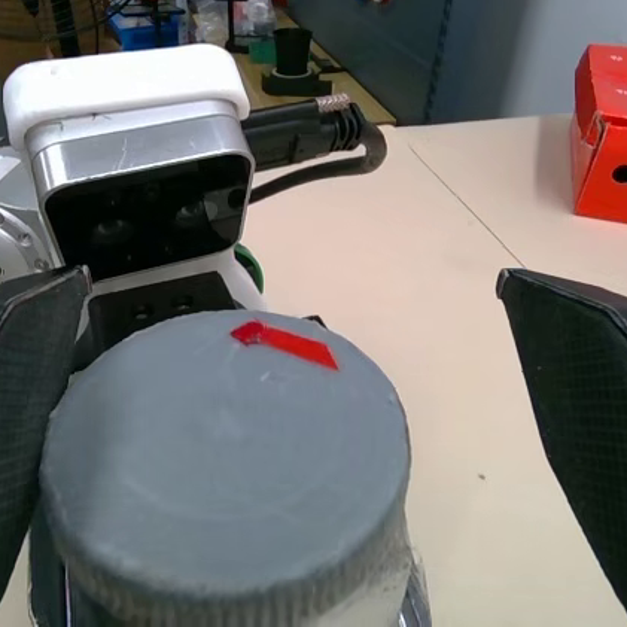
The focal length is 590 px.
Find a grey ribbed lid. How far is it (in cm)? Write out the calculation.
Position in the image: (224, 477)
Edges: (42, 466), (408, 471)
Size in the image = √((408 − 42)² + (471 − 466)²) = 366 px
Physical size ≈ 4.6 cm
Depth = focal length × physical size / size in the image = 590 × 4.6 / 366 = 7.4 cm
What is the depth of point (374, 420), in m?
0.08
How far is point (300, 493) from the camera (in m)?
0.07
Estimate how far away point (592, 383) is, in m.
0.07
